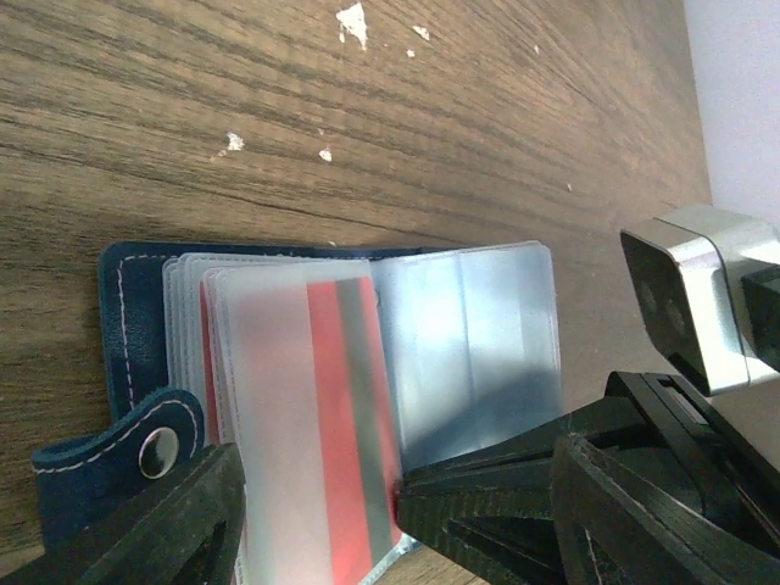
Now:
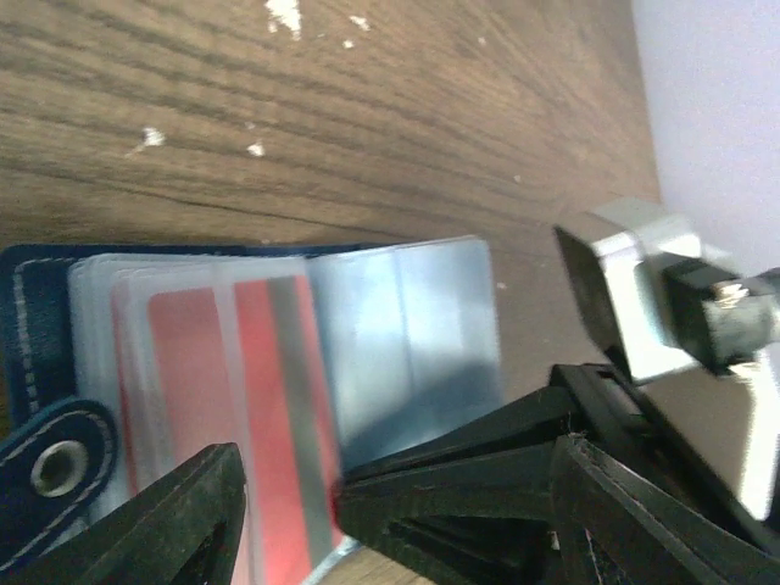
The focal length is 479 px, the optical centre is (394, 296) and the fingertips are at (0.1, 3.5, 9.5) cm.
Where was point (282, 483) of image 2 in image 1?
[346, 480]
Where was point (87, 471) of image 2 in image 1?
[178, 456]
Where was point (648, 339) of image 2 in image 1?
[724, 348]
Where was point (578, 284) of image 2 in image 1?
[643, 291]
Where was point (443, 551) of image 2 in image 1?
[501, 553]
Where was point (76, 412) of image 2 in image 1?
[172, 401]
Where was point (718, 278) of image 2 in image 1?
out of view
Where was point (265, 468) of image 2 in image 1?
[331, 465]
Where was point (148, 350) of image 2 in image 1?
[231, 346]
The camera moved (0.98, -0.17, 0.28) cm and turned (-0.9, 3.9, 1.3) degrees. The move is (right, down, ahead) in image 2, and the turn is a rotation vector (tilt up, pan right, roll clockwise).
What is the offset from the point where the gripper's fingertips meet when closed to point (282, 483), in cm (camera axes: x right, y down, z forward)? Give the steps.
Same point in image 1: (346, 480)
Lens distortion: small
With the camera's turn undone = (346, 480) rotated by (0.9, -3.9, -1.3) degrees = (317, 474)
Parallax in x = 317 - 282 = 35 px
Pixels from centre = 317 - 394 = -77 px
Depth = (focal length · move right - pixels from centre · move ahead) / parallax = (479 · 0.98 - (-77) · 0.28) / 35 = (469.42 - (-21.56)) / 35 = 490.98 / 35 = 14.0 cm
Right of the camera = (x - centre x) · depth / focal length = (282 - 394) · 14.0 / 479 = -3.3 cm
Down from the camera = (y - centre y) · depth / focal length = (483 - 296) · 14.0 / 479 = 5.5 cm
From the fingertips = (right, down, depth) - fingertips = (-3.3, 5.5, 14.0) - (0.1, 3.5, 9.5) = (-3.4, 2.0, 4.5) cm
Between the fingers? no
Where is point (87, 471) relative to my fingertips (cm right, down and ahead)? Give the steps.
Same point in image 1: (178, 456)
Lens distortion: small
With the camera's turn undone = (178, 456) rotated by (0.9, -3.9, -1.3) degrees = (143, 458)
Parallax in x = 143 - 87 = 56 px
Pixels from centre = 143 - 394 = -251 px
Depth = (focal length · move right - pixels from centre · move ahead) / parallax = (479 · 0.98 - (-251) · 0.28) / 56 = (469.42 - (-70.28)) / 56 = 539.7 / 56 = 9.6 cm
Right of the camera ≈ -6.3 cm
Down from the camera ≈ 3.6 cm
From the fingertips = (right, down, depth) - fingertips = (-6.3, 3.6, 9.6) - (0.1, 3.5, 9.5) = (-6.4, 0.1, 0.1) cm
Between the fingers? no
